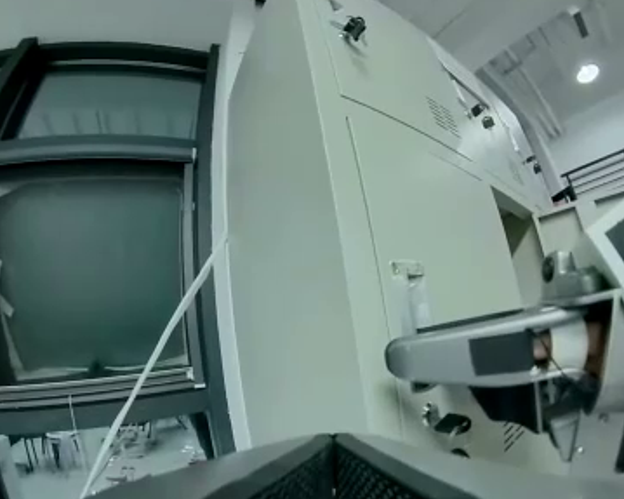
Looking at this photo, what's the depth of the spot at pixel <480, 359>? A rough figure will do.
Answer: 11 cm
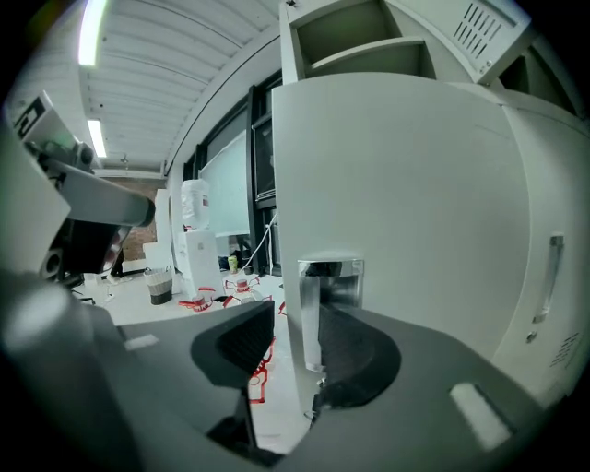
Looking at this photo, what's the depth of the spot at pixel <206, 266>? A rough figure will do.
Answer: 109 cm
